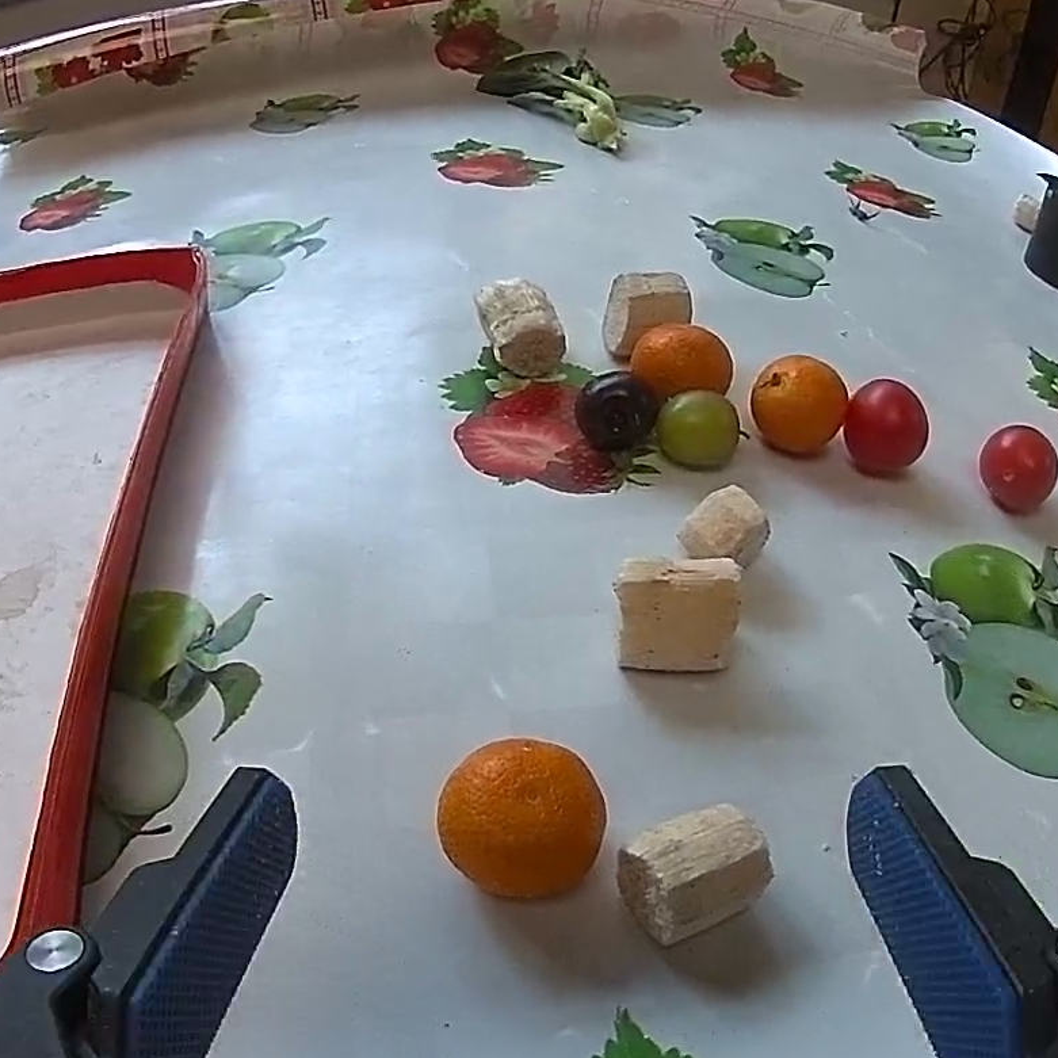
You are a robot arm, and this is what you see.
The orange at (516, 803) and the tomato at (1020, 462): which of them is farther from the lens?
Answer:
tomato
